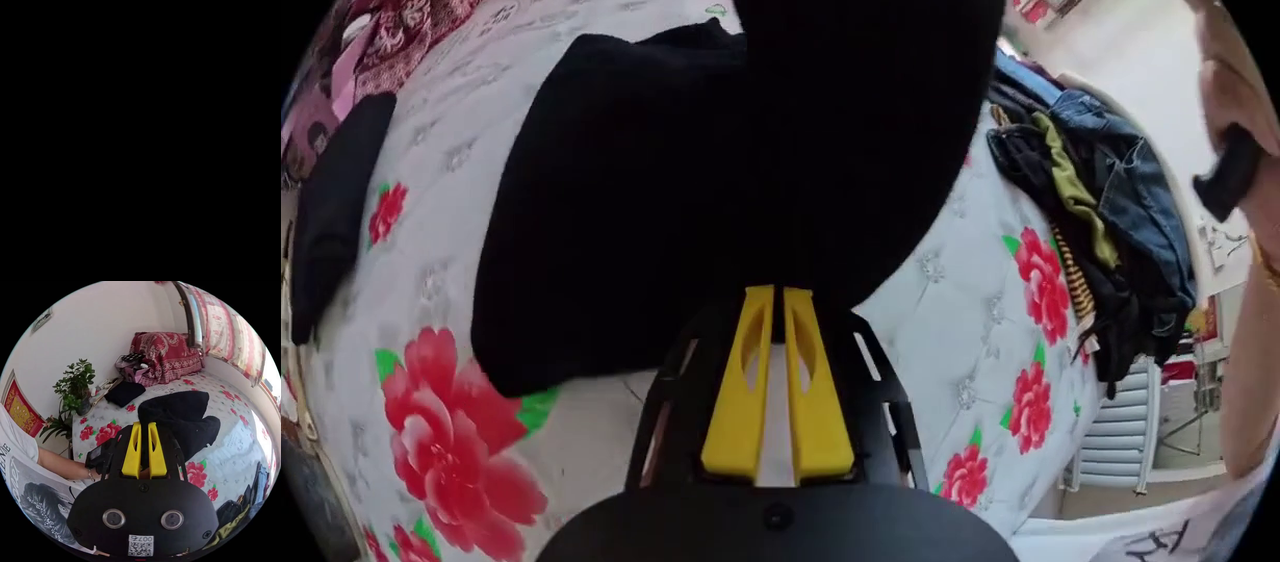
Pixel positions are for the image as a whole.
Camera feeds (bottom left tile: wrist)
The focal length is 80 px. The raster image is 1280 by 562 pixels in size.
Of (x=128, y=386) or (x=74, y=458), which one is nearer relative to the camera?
(x=74, y=458)

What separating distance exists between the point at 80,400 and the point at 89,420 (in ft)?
0.655

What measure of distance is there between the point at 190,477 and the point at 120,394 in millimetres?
740

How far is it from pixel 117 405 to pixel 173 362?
2.575 feet

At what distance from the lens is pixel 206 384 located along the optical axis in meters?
0.764

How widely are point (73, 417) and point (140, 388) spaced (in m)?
0.753

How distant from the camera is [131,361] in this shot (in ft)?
2.368

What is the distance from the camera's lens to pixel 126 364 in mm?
765

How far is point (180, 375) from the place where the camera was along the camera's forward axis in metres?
0.854

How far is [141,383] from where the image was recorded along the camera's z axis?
0.814 meters

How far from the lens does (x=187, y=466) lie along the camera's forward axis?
1.102 feet

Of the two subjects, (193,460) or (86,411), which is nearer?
(193,460)

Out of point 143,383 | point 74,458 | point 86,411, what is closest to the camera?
point 74,458

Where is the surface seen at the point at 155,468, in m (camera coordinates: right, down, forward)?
(0.012, 0.035, 0.062)

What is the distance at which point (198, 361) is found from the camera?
2.768 ft

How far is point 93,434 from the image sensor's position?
21.27 inches

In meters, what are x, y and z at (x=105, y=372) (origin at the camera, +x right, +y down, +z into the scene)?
(-0.470, -0.699, 0.893)

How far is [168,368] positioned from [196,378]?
46.4 cm

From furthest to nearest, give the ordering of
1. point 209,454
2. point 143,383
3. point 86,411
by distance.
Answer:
point 143,383, point 86,411, point 209,454

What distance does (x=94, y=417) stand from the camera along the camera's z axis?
645 mm

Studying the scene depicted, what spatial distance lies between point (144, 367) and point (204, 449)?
2.737 feet

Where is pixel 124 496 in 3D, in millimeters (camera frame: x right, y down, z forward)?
(-10, 45, 40)
